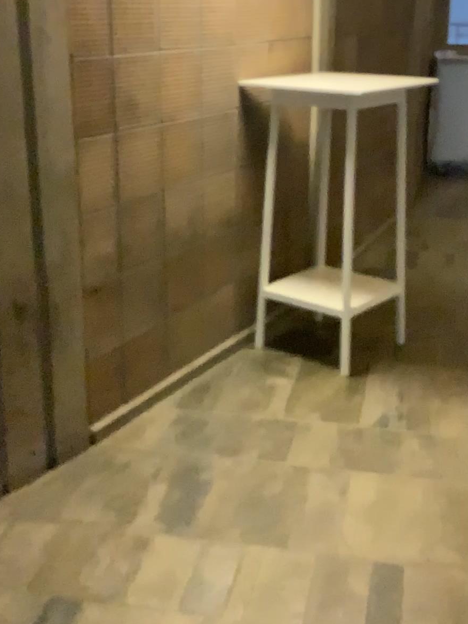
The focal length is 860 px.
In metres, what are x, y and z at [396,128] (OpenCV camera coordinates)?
(0.66, -0.75, 3.45)

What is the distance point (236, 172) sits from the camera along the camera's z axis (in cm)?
359

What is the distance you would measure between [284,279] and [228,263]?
11.4 inches

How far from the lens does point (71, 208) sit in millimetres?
2750

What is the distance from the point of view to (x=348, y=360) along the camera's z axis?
3593 millimetres

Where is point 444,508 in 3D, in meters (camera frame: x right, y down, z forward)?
(0.64, 0.60, 2.66)

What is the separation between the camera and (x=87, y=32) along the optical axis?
2638mm

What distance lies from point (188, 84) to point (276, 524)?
5.24ft

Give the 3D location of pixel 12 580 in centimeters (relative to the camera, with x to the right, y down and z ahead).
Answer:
(-59, 71, 238)

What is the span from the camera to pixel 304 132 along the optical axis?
4038mm

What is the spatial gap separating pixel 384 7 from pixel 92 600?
3.60 m

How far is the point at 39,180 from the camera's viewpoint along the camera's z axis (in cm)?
260

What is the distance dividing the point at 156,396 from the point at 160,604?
1.12m

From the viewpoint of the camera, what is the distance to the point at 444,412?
3242 mm

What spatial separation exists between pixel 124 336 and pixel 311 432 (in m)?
0.76

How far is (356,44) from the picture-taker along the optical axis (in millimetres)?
4401

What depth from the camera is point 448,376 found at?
139 inches

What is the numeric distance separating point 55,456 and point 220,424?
0.60m
